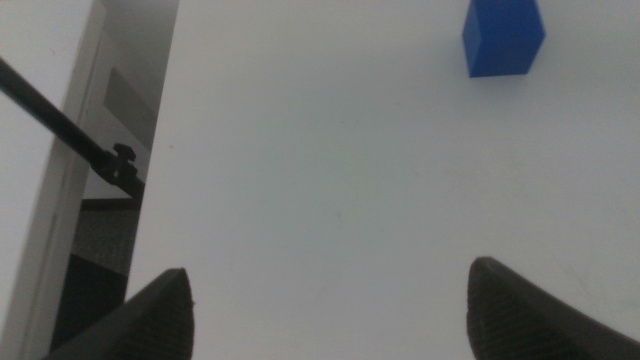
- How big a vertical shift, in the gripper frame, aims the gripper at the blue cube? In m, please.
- up 0.043 m
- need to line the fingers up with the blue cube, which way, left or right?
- right
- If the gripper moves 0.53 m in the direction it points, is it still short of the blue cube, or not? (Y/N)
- N
